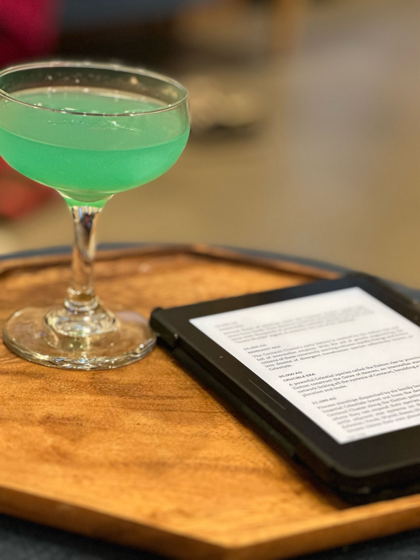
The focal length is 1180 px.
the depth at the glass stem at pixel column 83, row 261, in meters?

roughly 0.567 m

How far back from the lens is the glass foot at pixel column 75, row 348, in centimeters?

roughly 54.4 cm

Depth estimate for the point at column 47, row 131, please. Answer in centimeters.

roughly 50.8 cm

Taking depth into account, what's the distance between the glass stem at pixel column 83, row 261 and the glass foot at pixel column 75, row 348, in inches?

roughly 1.8 in

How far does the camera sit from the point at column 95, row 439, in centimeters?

roughly 48.5 cm

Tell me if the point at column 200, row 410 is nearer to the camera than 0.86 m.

yes

